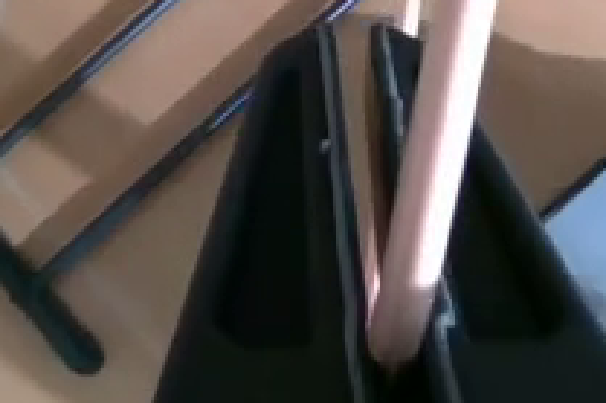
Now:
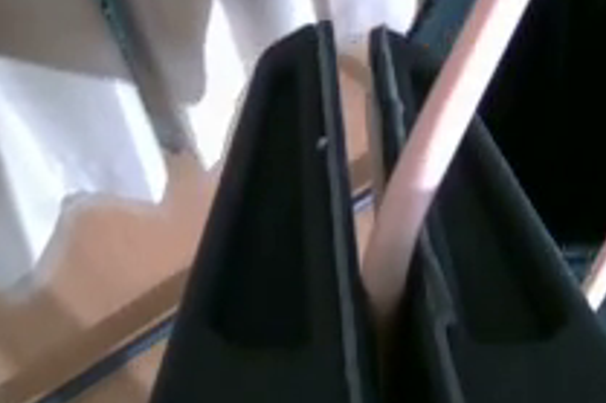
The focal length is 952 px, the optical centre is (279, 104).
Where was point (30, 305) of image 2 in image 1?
out of view
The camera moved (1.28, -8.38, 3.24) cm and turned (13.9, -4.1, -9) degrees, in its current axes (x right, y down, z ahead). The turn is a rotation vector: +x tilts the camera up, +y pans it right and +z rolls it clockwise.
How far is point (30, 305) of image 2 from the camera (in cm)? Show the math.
In image 1: out of view, so can't triangulate
Depth ≈ 121.8 cm
